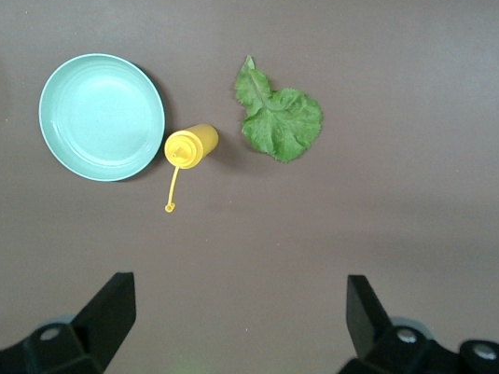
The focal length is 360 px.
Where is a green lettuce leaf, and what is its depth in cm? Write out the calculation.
Location: (283, 121)
Opposite edges: (235, 90), (310, 142)
Size in the image = √((310 - 235)² + (142 - 90)²) = 91 px
Real size ≈ 14.3 cm
Depth = focal length × real size / size in the image = 360 × 14.3 / 91 = 56.6 cm
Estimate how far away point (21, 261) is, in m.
0.629
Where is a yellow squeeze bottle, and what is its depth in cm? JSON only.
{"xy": [187, 145], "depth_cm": 42.9}
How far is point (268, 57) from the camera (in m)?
0.556
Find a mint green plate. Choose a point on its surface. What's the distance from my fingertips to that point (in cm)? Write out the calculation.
Where the fingertips would meet: at (244, 283), depth ≈ 16.4 cm
Mint green plate: at (101, 105), depth ≈ 57.4 cm
Forward = object depth - fingertip depth = 57.4 - 16.4 = 41.0 cm
Right of the fingertips ≈ -25.6 cm
Down from the fingertips ≈ -13.3 cm
Total distance = √(forward² + right² + down²) = √(41.0² + (-25.6)² + (-13.3)²) = 50.1 cm
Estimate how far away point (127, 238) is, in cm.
61.5
